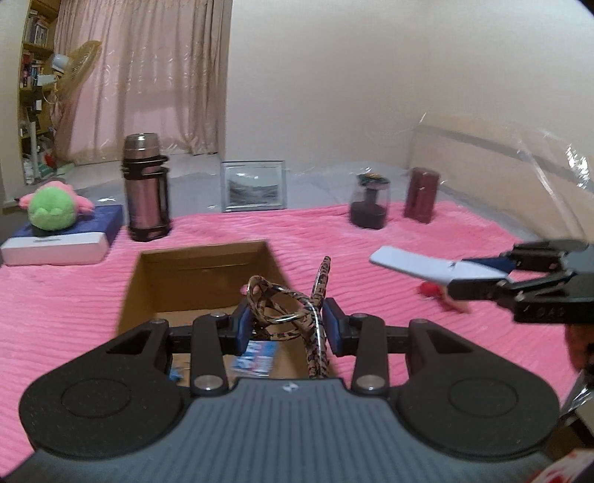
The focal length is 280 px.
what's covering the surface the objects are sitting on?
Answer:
A pink fuzzy cloth
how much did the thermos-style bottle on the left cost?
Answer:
Can't tell its price from the photo.
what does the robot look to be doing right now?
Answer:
It seems to be holding a leopard-print looped item over an open cardboard box, either packing or unpacking it.
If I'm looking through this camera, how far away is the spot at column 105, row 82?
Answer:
It's about 152.8 centimetres away.
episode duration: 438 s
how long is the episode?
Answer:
438 s
